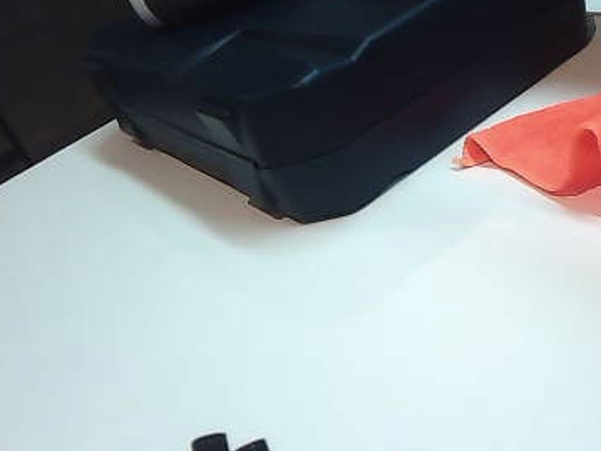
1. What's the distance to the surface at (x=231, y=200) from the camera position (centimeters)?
55.0 cm, roughly.
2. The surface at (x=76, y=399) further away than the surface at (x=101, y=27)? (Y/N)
N
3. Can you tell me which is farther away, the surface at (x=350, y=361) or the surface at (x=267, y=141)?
The surface at (x=267, y=141).
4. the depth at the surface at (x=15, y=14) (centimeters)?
That's 233.5 cm.
